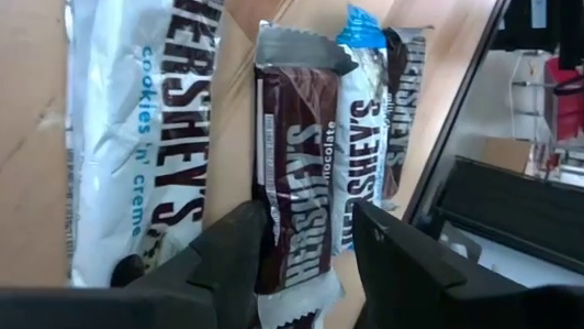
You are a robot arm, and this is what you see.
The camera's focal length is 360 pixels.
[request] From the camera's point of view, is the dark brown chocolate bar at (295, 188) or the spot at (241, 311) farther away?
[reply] dark brown chocolate bar at (295, 188)
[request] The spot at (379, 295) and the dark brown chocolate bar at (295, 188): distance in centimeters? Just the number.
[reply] 4.0
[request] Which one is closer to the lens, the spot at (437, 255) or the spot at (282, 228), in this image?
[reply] spot at (437, 255)
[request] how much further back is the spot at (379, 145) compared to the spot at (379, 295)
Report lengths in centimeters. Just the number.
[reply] 5.2
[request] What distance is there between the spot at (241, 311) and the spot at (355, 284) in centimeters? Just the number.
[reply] 10.2
